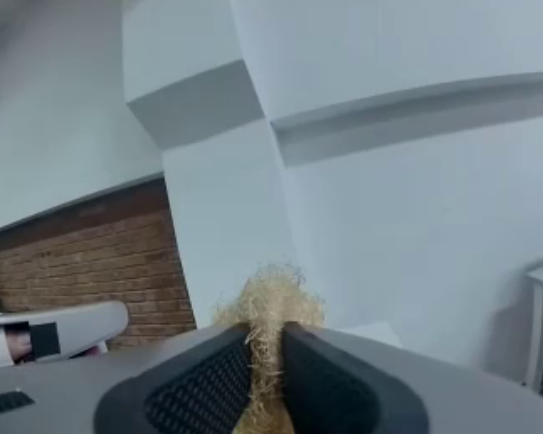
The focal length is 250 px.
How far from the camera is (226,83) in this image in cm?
66.8

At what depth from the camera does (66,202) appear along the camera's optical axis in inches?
39.19

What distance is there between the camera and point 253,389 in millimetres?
102

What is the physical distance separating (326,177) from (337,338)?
861 mm

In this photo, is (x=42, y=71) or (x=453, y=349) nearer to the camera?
(x=453, y=349)

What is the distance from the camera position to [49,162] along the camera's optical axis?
1000 mm

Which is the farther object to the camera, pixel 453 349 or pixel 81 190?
pixel 81 190

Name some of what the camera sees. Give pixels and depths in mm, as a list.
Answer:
- scrubber (264,347): 103 mm

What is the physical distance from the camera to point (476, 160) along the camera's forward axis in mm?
806

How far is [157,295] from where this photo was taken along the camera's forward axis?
1.09 metres

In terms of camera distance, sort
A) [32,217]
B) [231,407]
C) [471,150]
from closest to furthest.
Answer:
[231,407], [471,150], [32,217]

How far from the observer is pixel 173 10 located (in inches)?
25.41

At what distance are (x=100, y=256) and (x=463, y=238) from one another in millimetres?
1622

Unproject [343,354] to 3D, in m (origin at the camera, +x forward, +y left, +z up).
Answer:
(0.078, -0.024, -0.046)

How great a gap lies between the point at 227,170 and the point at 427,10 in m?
0.93

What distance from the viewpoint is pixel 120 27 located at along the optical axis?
907 mm

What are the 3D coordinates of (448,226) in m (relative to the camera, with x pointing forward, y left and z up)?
(0.845, -0.659, -0.043)

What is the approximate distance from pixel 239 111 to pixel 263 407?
0.77 metres
